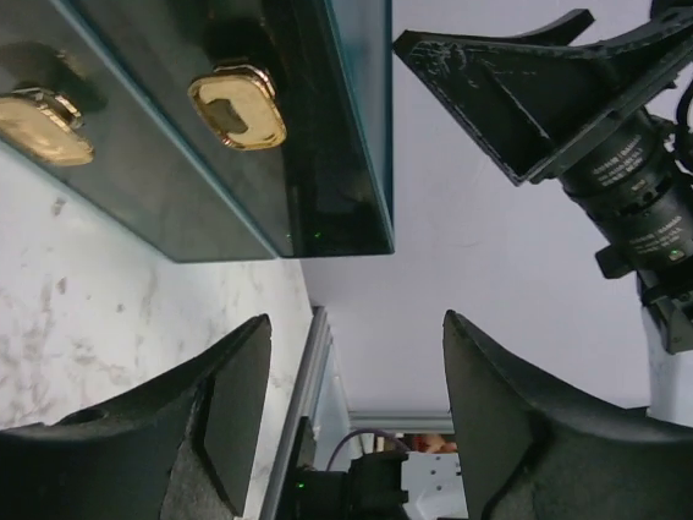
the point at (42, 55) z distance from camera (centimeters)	16.5
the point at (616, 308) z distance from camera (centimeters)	73.3
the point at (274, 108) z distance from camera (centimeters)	16.5
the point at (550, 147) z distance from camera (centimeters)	23.0
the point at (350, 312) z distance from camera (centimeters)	81.7
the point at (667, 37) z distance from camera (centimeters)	19.8
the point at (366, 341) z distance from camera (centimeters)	85.3
